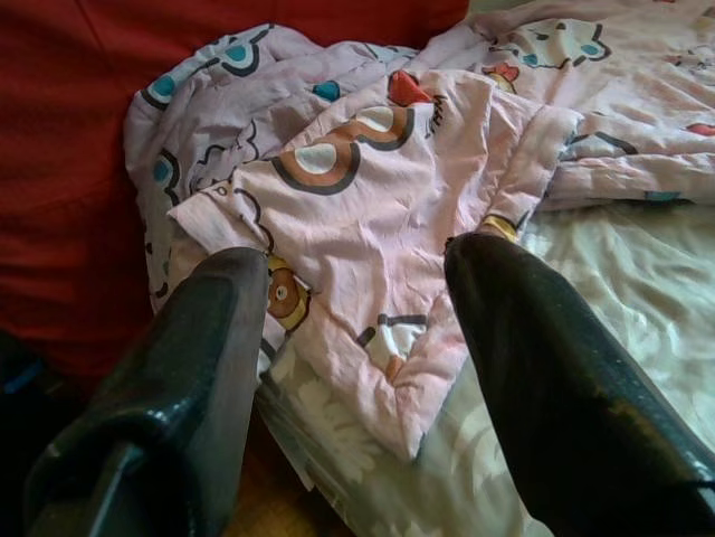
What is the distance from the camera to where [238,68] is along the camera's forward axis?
1.781ft

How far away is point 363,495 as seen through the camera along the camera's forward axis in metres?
0.366

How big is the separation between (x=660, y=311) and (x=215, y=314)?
45.4 centimetres

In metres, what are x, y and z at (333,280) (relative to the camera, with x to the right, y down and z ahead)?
(-0.021, 0.017, 0.409)

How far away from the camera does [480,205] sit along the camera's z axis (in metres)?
0.462

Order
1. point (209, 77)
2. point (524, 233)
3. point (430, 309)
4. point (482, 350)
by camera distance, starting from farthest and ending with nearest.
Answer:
point (209, 77) > point (524, 233) > point (430, 309) > point (482, 350)

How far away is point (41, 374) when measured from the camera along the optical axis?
0.730 metres

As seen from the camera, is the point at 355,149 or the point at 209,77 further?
the point at 209,77

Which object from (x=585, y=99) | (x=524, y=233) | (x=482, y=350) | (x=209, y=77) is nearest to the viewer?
(x=482, y=350)

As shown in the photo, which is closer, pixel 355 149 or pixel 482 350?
pixel 482 350

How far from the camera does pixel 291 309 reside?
42.1 cm

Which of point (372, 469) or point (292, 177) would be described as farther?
point (292, 177)

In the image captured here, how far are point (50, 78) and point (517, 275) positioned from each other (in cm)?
54.3

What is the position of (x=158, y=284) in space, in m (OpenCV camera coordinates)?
(-0.264, 0.030, 0.594)

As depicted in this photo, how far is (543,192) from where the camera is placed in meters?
0.462

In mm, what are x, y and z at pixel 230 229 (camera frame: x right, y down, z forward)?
(-117, -30, 418)

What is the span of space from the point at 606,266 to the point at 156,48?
54.4cm

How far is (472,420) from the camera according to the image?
350 millimetres

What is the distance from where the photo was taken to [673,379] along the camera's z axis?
36.7cm

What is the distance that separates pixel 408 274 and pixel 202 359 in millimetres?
367

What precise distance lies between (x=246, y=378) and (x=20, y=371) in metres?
0.812

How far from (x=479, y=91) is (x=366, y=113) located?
0.441 ft

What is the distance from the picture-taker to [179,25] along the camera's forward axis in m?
0.514
